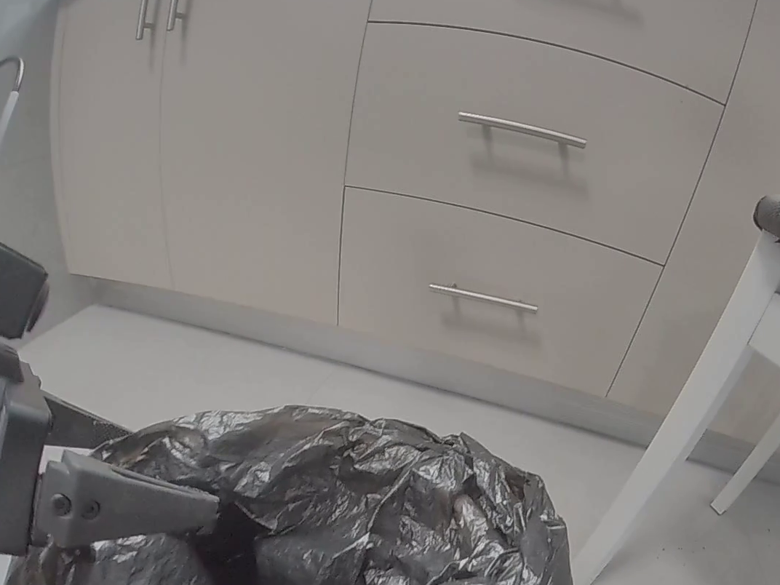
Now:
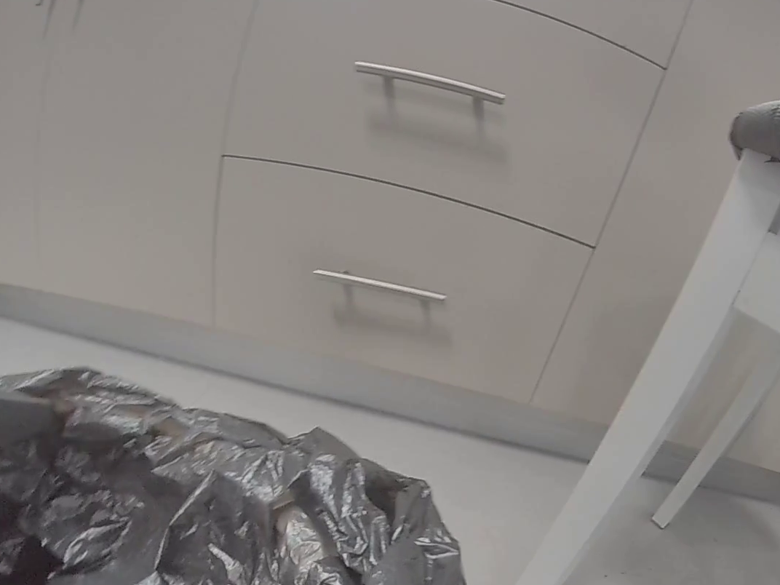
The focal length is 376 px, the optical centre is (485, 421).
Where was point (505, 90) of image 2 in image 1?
[586, 136]
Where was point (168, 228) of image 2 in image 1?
[297, 246]
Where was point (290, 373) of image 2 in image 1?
[399, 366]
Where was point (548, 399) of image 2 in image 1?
[622, 394]
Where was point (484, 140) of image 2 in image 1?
[569, 176]
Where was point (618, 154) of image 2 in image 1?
[684, 185]
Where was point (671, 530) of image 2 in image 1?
[727, 517]
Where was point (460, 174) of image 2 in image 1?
[550, 206]
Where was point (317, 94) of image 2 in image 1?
[426, 137]
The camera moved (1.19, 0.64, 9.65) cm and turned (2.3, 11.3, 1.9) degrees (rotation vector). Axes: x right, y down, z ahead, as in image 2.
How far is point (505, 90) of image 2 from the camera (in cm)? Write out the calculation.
In image 1: (586, 136)
Lens distortion: too large to triangulate
Depth: about 30.8 cm
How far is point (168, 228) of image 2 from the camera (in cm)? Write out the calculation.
In image 1: (297, 246)
Lens distortion: too large to triangulate
Depth: about 35.4 cm
